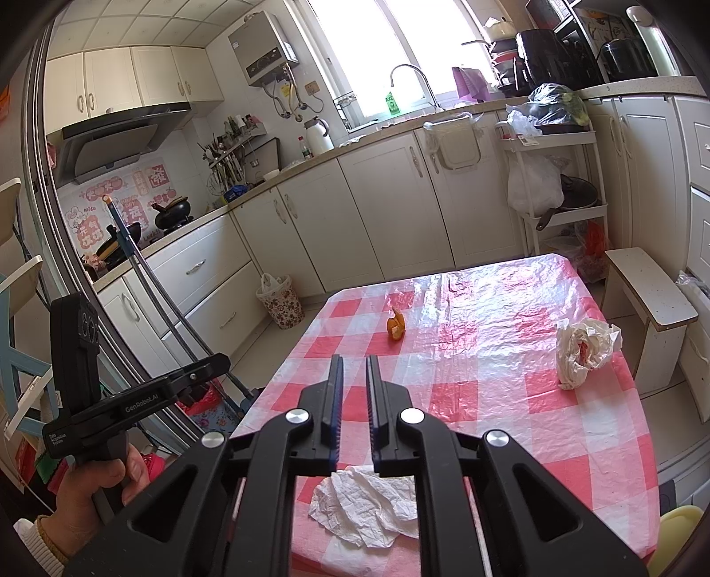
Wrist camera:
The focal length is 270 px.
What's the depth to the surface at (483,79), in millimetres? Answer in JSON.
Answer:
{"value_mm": 1034}
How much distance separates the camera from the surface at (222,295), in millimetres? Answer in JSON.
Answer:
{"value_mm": 1375}
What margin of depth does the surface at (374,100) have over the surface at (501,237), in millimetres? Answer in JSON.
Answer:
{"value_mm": 364}
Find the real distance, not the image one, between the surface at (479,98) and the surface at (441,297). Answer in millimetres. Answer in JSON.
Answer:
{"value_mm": 1359}
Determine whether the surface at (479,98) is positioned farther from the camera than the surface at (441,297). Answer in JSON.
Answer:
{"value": true}
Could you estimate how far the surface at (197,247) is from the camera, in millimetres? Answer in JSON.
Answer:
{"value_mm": 1247}
